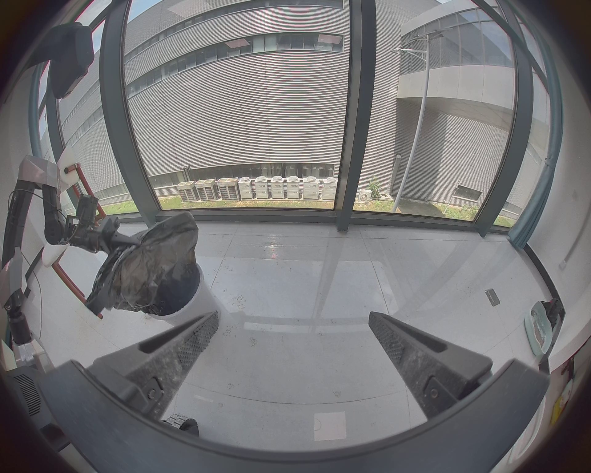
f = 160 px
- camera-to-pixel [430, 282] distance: 65.9 cm
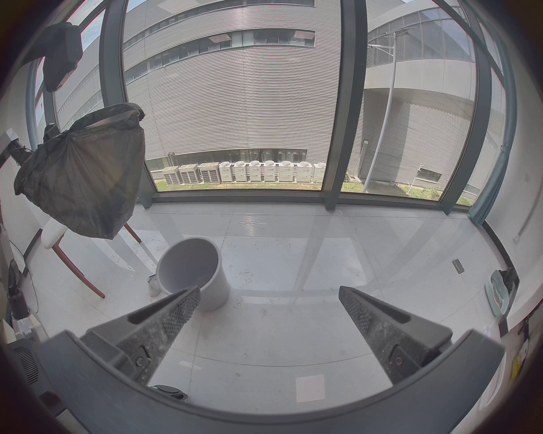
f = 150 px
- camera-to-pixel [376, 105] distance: 62.5 cm
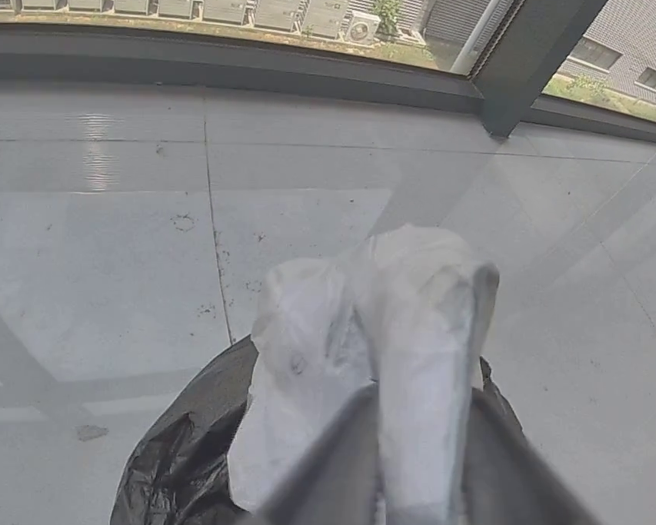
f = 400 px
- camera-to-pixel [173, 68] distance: 61.1 cm
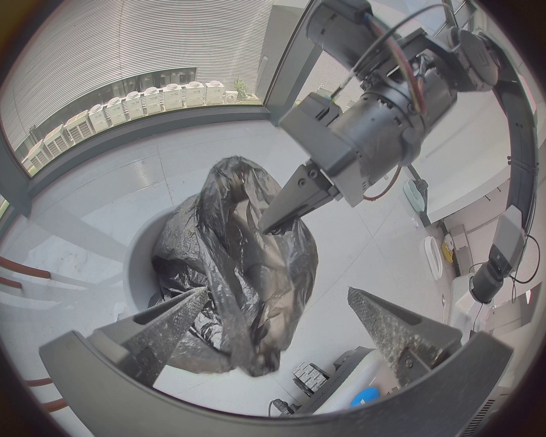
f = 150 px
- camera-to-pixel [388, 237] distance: 81.1 cm
